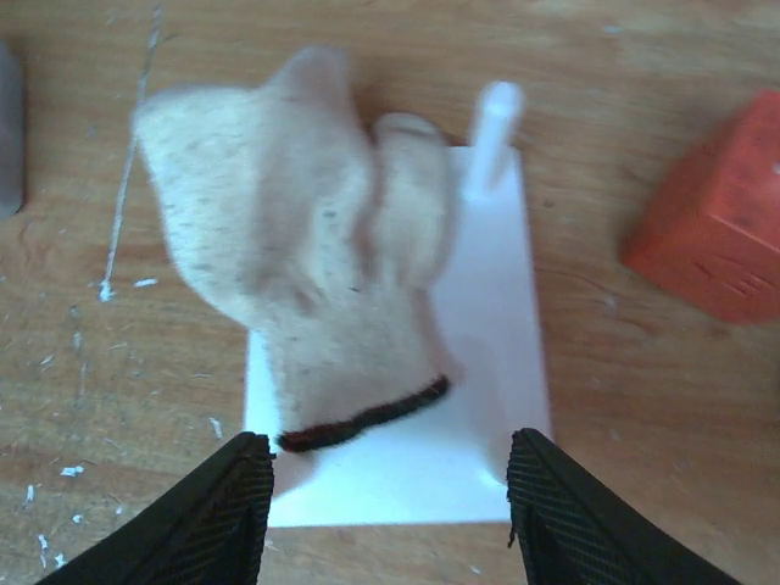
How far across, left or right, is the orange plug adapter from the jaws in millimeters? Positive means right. 113
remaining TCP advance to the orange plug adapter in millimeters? 91
